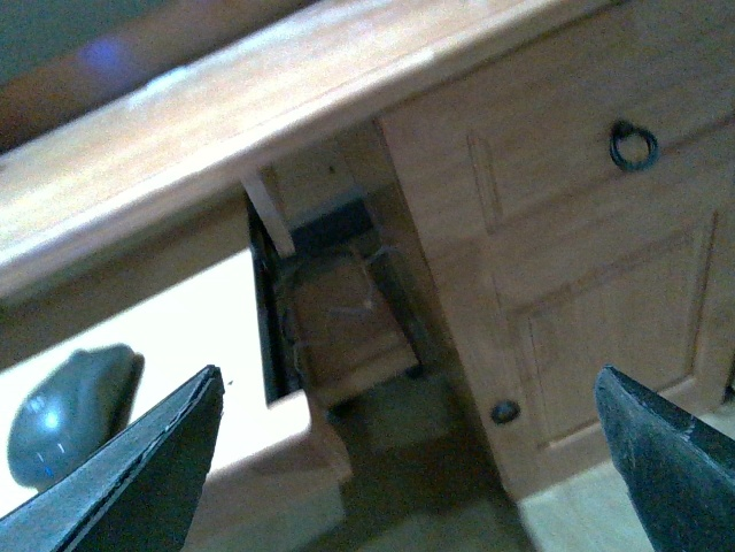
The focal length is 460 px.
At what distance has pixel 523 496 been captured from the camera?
2.569ft

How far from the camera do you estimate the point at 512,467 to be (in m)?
0.706

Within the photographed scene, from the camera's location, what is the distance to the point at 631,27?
0.336 meters

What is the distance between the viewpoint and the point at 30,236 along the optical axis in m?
0.336

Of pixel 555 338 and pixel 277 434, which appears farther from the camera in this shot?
pixel 555 338

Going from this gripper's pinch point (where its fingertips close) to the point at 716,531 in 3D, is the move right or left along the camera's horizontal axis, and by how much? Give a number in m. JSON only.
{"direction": "right", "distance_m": 0.047}

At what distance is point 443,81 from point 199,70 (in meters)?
0.445

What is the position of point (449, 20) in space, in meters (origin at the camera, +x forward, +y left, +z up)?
(0.348, -0.063, 0.200)

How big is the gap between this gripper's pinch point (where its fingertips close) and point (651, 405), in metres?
0.048

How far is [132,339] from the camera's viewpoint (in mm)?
321

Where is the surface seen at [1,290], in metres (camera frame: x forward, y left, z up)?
(0.329, 0.266, -0.006)

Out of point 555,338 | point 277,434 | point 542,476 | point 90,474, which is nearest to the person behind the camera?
point 90,474

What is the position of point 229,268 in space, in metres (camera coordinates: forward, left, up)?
(0.343, 0.104, 0.010)

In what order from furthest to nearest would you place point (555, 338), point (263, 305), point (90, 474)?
point (555, 338) → point (263, 305) → point (90, 474)

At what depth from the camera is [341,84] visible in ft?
1.078

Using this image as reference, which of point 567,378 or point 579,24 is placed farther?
point 567,378

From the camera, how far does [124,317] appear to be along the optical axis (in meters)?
0.347

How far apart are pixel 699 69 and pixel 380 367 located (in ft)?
2.547

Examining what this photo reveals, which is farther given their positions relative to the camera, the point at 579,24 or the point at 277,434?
the point at 579,24

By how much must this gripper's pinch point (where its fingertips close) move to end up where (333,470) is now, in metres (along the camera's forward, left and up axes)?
(0.105, 0.023, -0.063)

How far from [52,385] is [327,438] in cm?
16.6

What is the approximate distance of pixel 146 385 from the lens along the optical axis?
277mm

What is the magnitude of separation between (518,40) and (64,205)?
14.40 inches

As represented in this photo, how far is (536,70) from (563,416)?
49.6 centimetres

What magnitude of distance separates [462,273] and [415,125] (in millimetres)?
159

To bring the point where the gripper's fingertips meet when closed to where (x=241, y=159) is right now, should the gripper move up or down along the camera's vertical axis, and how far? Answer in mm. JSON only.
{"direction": "up", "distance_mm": 108}

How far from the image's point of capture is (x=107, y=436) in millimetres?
244
